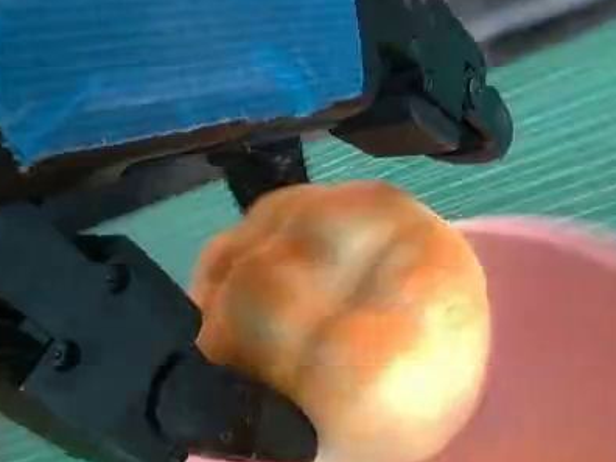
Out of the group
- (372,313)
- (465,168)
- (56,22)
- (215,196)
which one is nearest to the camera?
(56,22)

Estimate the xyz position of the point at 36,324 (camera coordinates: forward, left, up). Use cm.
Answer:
(7.7, 3.3, -1.1)

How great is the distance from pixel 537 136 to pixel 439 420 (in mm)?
264

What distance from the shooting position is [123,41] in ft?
0.198

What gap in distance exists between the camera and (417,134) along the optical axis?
0.416ft

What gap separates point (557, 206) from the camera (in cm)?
31.3

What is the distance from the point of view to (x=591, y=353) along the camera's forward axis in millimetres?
204

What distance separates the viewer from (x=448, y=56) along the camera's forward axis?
0.432ft

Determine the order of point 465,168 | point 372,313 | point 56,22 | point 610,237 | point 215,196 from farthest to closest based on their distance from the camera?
point 215,196 > point 465,168 > point 610,237 > point 372,313 > point 56,22

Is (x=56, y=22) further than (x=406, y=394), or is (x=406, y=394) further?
(x=406, y=394)

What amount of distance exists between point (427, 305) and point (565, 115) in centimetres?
27.9

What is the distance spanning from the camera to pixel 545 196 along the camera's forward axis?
12.59 inches

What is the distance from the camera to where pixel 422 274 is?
0.380 ft

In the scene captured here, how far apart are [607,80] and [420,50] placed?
0.279 m

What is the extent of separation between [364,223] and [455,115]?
1.35 inches

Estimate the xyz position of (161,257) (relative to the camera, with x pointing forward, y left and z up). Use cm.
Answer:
(44.2, 10.4, -1.9)

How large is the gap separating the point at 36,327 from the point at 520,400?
196 millimetres

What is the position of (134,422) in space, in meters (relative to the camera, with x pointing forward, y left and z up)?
(0.085, 0.024, -0.026)

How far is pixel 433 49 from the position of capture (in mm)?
127

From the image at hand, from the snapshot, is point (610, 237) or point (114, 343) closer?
point (114, 343)

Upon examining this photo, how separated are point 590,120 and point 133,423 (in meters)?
0.326

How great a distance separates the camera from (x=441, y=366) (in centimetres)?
11.7
